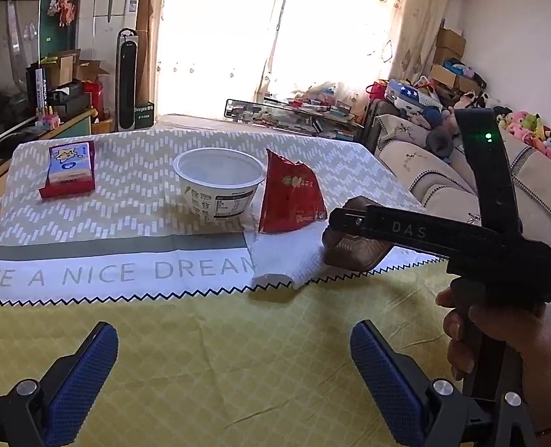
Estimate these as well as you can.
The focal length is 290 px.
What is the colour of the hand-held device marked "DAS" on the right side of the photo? The device marked "DAS" is black.
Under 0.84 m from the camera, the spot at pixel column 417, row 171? no
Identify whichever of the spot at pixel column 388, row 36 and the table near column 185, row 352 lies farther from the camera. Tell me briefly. That would be the spot at pixel column 388, row 36.
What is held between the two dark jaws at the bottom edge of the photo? Nothing is held.
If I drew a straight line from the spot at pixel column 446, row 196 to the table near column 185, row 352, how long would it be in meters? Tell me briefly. Around 1.64 m, point to point.
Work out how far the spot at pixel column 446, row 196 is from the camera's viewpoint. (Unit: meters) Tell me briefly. Somewhere near 1.43 m.
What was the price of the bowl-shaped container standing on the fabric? The price of the container cannot be determined from the photo.
